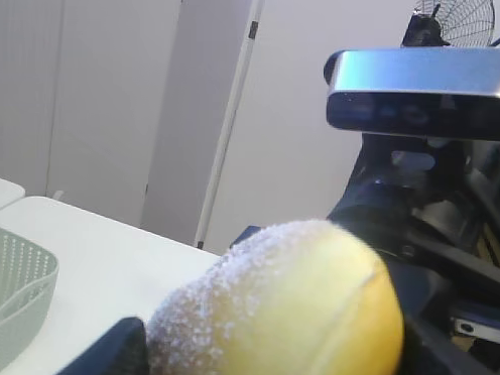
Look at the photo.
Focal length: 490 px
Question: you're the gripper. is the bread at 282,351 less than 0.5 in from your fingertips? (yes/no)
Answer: No

